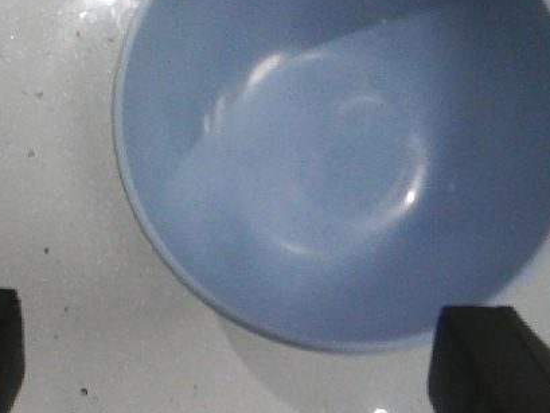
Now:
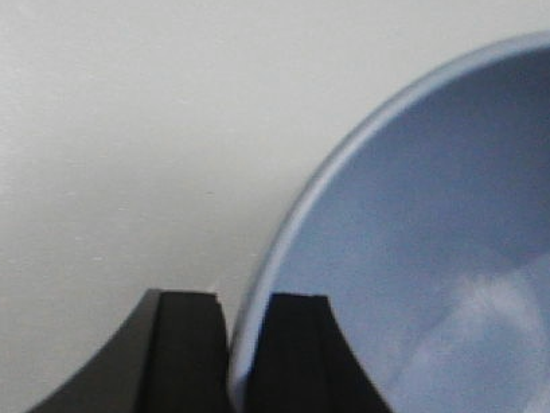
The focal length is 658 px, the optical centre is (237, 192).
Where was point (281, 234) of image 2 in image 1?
moved
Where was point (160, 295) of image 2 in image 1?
on the gripper
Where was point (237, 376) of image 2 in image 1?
moved
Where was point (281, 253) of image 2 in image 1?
moved
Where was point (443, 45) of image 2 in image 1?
out of view
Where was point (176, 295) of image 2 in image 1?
on the gripper
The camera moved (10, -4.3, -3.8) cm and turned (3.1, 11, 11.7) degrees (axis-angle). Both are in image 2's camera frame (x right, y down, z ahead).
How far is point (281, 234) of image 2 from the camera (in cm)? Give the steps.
Same point in image 1: it moved, so can't triangulate
Depth ≈ 12.4 cm
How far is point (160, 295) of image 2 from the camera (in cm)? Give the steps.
Same point in image 1: it moves with the camera, so can't triangulate
Depth ≈ 11.3 cm
